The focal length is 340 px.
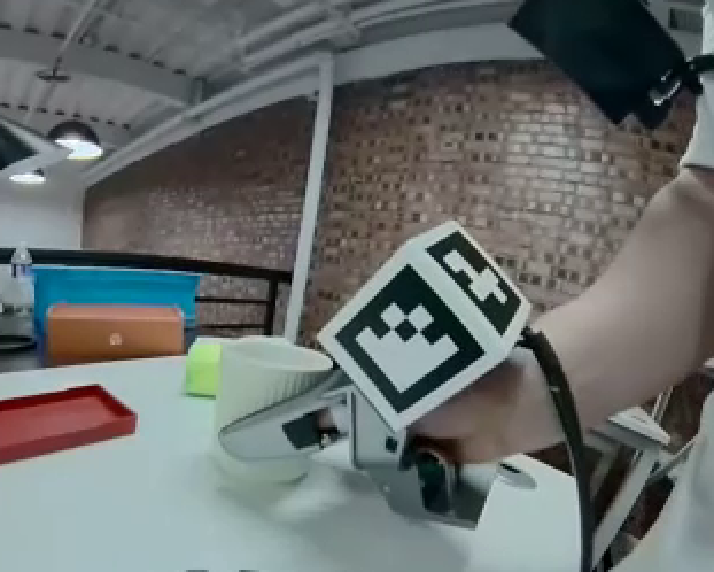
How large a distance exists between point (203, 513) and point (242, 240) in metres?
3.029

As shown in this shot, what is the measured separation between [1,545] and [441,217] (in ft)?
7.468

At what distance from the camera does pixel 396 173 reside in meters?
2.355

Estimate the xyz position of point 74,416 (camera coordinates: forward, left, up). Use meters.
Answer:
(0.239, 0.264, -0.112)

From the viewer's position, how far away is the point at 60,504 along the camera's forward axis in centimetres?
13.2

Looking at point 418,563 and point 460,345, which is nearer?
point 460,345

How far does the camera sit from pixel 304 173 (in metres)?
2.750

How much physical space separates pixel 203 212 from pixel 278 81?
4.589 feet

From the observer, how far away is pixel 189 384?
0.371m

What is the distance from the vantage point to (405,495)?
197mm

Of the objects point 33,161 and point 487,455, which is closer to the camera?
point 487,455

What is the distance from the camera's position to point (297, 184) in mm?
2772

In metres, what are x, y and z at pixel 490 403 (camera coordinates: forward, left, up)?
(0.193, -0.076, -0.060)

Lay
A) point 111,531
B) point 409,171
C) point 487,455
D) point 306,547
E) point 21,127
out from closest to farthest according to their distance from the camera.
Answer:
point 111,531 → point 306,547 → point 487,455 → point 21,127 → point 409,171

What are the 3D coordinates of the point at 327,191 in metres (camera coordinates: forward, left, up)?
(2.602, 0.190, 0.669)

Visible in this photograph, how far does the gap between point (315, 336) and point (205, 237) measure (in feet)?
5.395

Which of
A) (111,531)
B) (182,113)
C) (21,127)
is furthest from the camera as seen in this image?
(182,113)

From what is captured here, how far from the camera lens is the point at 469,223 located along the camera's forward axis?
2.108 metres

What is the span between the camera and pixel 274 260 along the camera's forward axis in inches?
110.90

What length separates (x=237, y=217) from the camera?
308.6cm

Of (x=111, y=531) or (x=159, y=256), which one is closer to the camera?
(x=111, y=531)

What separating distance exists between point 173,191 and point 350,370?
417.2cm

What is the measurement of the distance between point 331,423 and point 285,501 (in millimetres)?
83
